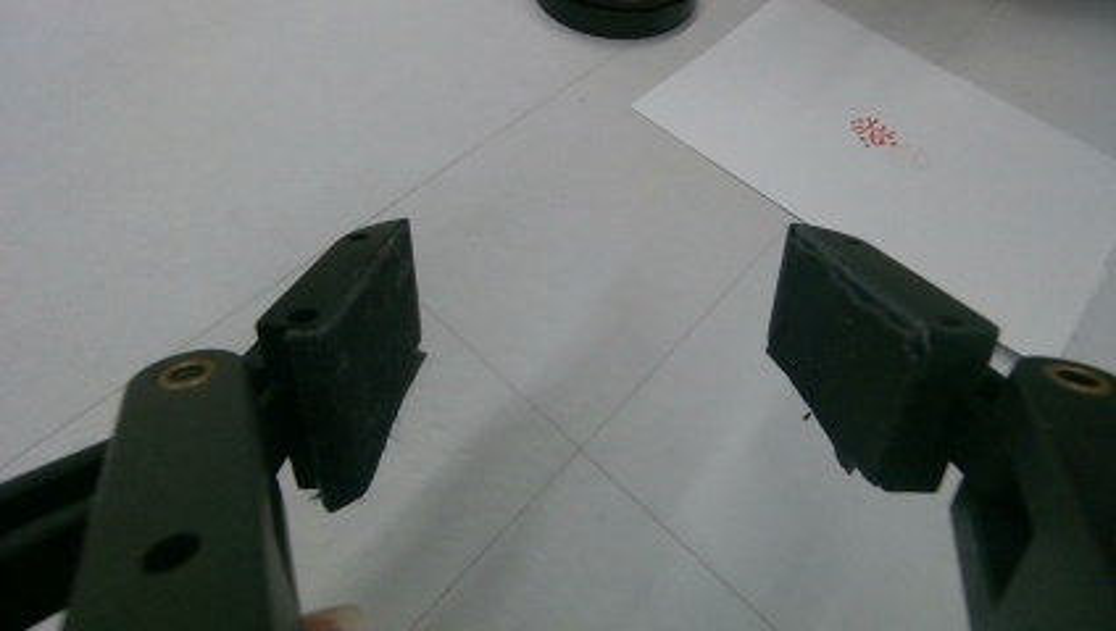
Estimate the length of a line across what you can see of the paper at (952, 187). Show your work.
Real size ≈ 14.8 cm
Opposite edges: (718, 45), (1101, 277)
Size in the image = √((1101 - 718)² + (277 - 45)²) = 448 px
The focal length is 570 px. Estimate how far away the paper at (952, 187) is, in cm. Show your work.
Distance = focal length × real size / size in the image = 570 × 14.8 / 448 = 18.8 cm
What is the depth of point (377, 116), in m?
0.192
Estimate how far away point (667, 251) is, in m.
0.171
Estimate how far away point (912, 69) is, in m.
0.221
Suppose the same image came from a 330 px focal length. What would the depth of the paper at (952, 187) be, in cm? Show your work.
Distance = focal length × real size / size in the image = 330 × 14.8 / 448 = 10.9 cm
